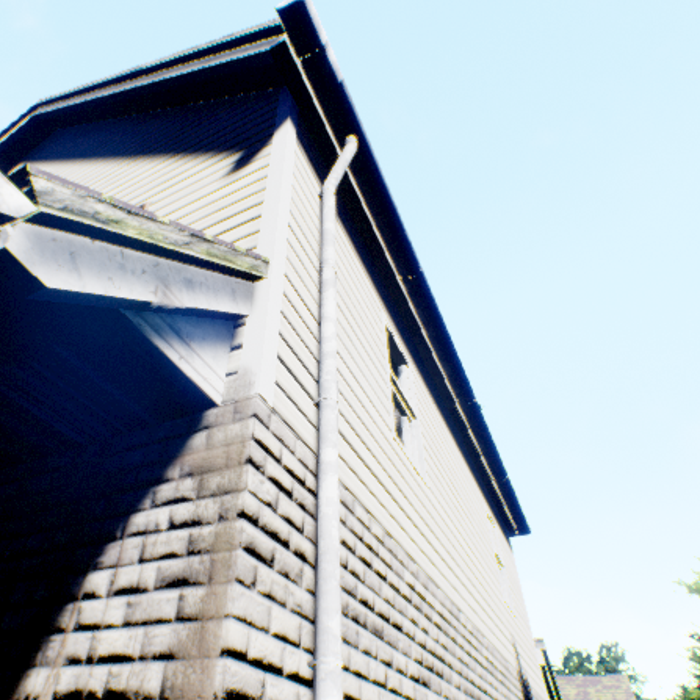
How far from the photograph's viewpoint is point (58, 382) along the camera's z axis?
2144 millimetres

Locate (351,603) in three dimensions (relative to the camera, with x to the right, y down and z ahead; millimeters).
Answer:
(4, 1314, 2567)

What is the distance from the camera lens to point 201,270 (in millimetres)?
2291

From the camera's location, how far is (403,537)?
149 inches

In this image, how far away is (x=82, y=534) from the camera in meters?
2.13

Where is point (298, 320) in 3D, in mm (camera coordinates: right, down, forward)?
(-320, -178, 3025)

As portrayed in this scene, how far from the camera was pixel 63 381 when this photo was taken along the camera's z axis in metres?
2.14

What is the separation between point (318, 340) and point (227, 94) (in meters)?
3.43

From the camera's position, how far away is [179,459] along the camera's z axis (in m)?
2.19

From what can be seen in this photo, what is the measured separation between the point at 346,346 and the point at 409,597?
183cm

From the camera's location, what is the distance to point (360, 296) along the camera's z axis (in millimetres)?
4747

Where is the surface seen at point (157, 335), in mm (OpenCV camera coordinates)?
(-800, -58, 2001)

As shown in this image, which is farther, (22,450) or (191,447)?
(22,450)

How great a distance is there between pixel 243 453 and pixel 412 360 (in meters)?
4.48

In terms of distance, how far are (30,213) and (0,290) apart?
0.26 meters

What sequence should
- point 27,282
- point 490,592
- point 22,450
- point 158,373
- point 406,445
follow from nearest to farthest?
point 27,282 → point 158,373 → point 22,450 → point 406,445 → point 490,592

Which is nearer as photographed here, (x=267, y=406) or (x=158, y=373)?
(x=158, y=373)

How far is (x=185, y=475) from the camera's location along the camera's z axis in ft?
6.93

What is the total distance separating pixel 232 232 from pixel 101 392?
1.54 metres

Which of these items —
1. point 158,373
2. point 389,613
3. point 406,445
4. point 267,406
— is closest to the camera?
point 158,373

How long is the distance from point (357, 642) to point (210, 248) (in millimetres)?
2075

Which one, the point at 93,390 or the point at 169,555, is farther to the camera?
the point at 93,390

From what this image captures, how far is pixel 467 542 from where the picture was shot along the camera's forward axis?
249 inches
